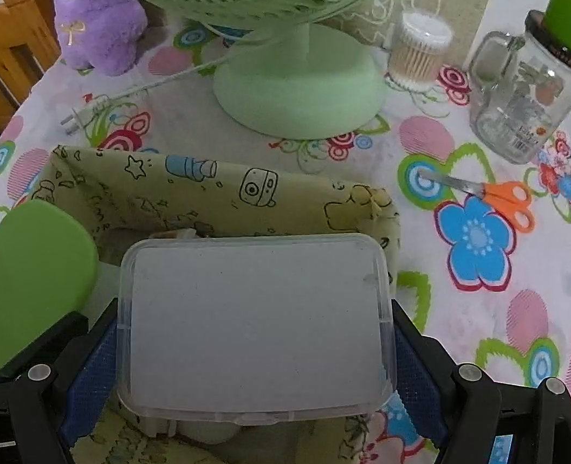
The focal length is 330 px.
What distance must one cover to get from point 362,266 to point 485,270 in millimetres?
194

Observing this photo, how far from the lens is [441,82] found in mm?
325

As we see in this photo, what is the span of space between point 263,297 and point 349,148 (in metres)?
0.21

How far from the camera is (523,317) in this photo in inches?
8.51

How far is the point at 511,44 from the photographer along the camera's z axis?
0.675 feet

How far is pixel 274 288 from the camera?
9.6 cm

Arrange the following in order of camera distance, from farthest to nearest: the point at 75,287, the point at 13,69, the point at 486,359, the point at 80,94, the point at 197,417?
the point at 13,69 → the point at 80,94 → the point at 486,359 → the point at 75,287 → the point at 197,417

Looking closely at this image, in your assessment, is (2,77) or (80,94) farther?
(2,77)

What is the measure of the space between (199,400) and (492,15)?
1.415 ft

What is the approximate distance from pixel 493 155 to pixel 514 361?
0.638 ft

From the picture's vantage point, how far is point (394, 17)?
1.018 ft

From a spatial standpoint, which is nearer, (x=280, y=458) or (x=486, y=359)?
(x=280, y=458)

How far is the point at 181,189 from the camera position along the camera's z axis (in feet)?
0.53

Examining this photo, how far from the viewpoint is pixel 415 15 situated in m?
0.26

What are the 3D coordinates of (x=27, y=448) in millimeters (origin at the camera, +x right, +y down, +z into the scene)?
(-49, 45, 40)

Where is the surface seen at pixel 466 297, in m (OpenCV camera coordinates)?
(0.139, 0.051, 0.225)

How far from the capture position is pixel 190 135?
284 mm

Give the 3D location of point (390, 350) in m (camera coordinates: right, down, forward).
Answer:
(0.032, 0.036, 0.093)

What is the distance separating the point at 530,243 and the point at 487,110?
12.9 centimetres

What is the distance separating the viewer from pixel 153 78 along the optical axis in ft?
1.05

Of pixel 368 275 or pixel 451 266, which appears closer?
pixel 368 275

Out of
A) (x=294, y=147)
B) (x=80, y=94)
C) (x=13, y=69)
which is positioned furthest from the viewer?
(x=13, y=69)

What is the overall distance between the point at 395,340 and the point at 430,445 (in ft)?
0.53
